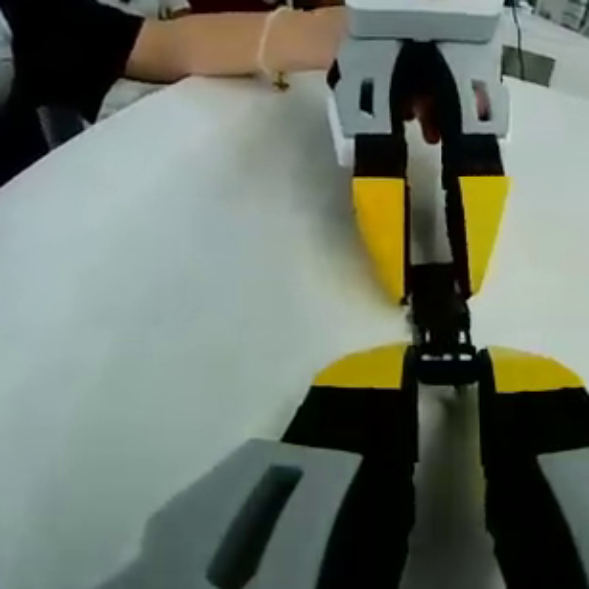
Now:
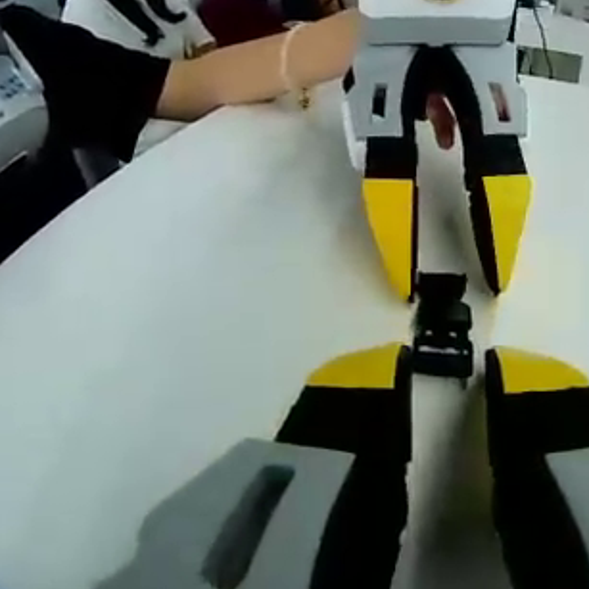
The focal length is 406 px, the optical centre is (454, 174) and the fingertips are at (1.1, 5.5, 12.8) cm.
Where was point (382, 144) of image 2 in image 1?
[371, 142]
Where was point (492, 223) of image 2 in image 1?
[466, 224]
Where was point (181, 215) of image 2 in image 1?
[148, 187]
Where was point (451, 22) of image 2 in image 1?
[438, 17]
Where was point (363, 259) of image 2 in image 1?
[349, 256]
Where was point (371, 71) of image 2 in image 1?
[358, 65]
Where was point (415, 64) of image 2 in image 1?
[401, 59]
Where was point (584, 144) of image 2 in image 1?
[556, 150]
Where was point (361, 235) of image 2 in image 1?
[346, 230]
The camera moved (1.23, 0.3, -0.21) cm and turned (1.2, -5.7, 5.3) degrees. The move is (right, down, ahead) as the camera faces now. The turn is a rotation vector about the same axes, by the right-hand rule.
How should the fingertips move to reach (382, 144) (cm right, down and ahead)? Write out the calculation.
Same point in image 1: (371, 142)
Lens distortion: small
With the camera's turn undone = (371, 142) rotated by (-1.2, 5.7, -5.3) degrees = (410, 157)
Disparity in x = 410 - 382 = 28 px
Pixels from centre = 410 - 454 = -44 px
Depth = (focal length * move right - pixels from centre * move ahead) / disparity = (406 * 1.23 - (-44) * (-0.21)) / 28 = (499.38 - 9.24) / 28 = 490.14 / 28 = 17.5 cm
Right of the camera = (x - centre x) * depth / focal length = (382 - 454) * 17.5 / 406 = -3.1 cm
Down from the camera = (y - centre y) * depth / focal length = (144 - 174) * 17.5 / 406 = -1.3 cm
From the fingertips = (right, down, depth) - fingertips = (-3.1, -1.3, 17.5) - (1.1, 5.5, 12.8) = (-4.2, -6.8, 4.7) cm
Between the fingers? no
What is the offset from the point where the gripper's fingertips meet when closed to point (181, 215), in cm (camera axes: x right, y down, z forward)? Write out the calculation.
Same point in image 1: (148, 187)
Lens distortion: too large to triangulate
Depth: about 18.6 cm
Right of the camera: about -15.0 cm
Down from the camera: about 2.3 cm
From the fingertips = (right, down, depth) - fingertips = (-15.0, 2.3, 18.6) - (1.1, 5.5, 12.8) = (-16.1, -3.2, 5.8) cm
Between the fingers? no
